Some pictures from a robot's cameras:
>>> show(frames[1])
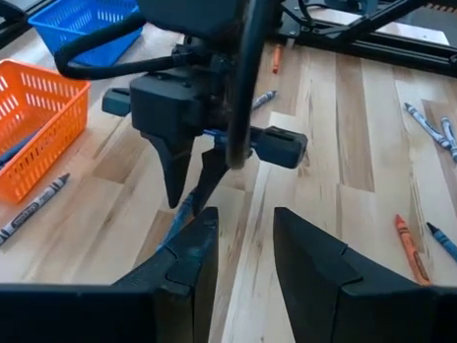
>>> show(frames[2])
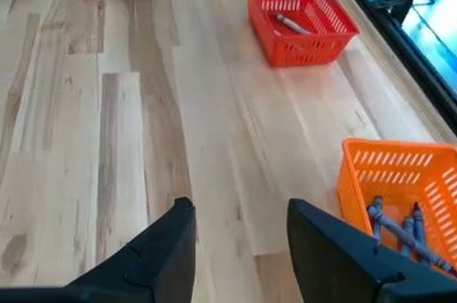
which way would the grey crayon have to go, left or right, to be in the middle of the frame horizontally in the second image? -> left
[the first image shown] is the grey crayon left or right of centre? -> left
